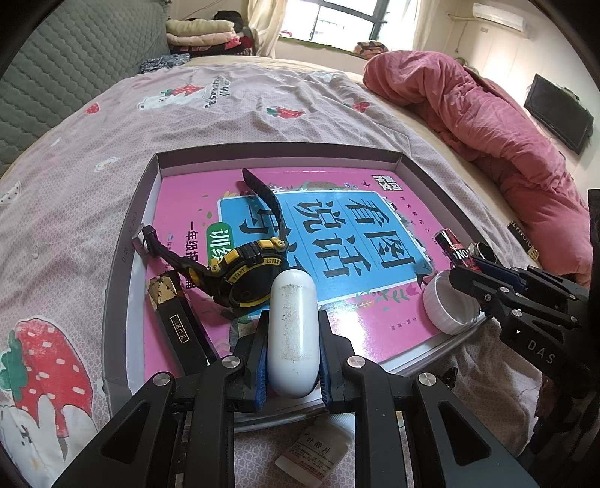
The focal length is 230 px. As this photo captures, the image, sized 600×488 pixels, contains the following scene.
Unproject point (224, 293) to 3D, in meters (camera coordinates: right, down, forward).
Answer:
(-0.036, 0.018, 0.112)

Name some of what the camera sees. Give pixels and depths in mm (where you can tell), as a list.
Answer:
- pink book [338,225]: 192 mm
- shallow grey tray [124,240]: 118 mm
- small white pill bottle [315,451]: 82 mm
- black-and-yellow watch [244,274]: 109 mm
- pink quilt [488,124]
- white oval case [293,330]: 81 mm

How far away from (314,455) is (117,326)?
118 millimetres

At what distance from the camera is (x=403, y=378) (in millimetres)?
72

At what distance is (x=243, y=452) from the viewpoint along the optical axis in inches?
3.41

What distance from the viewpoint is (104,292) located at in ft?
0.397

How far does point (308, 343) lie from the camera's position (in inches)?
3.14

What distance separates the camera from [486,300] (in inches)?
4.74

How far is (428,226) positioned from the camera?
0.721 ft

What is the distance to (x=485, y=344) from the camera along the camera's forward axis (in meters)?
0.145

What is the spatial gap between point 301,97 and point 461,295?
480mm

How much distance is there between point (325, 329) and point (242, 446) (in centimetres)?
7.9

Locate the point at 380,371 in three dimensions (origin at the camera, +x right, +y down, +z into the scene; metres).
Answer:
(0.030, 0.041, 0.072)

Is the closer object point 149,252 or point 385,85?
point 149,252

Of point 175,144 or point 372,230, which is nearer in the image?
point 372,230

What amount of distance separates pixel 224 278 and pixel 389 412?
0.290 feet

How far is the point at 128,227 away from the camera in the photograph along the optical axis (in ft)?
0.413

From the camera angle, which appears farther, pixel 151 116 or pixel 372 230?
pixel 151 116
